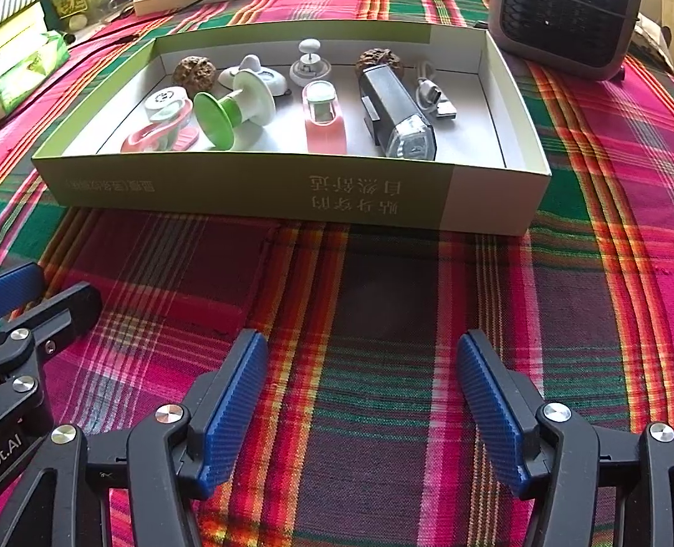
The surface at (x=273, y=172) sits 13.4 cm from the camera.
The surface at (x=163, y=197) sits 15.4 cm from the camera.
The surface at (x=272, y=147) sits 18.6 cm from the camera.
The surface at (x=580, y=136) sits 18.6 cm from the camera.
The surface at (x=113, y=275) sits 15.0 cm from the camera.
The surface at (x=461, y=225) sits 14.5 cm from the camera.
